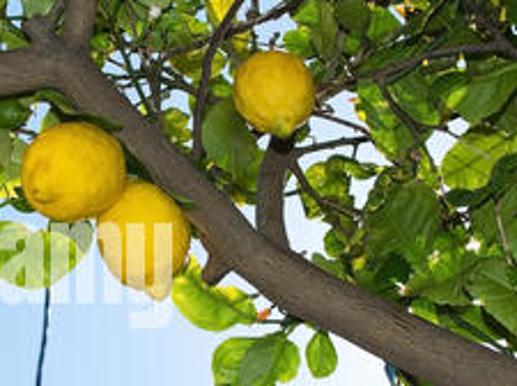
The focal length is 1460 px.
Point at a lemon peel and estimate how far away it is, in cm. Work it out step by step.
Location: (145, 240)
Edges: (136, 180), (152, 297)
Size in the image = sqrt((152 - 136)**2 + (297 - 180)**2) = 118 px
True size ~ 8.3 cm
Distance = focal length * true size / size in the image = 1460 * 8.3 / 118 = 102.7 cm
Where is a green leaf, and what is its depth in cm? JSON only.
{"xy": [35, 251], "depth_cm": 107.8}
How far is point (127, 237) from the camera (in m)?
1.021
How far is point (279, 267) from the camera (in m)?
1.022
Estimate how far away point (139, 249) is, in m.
1.024
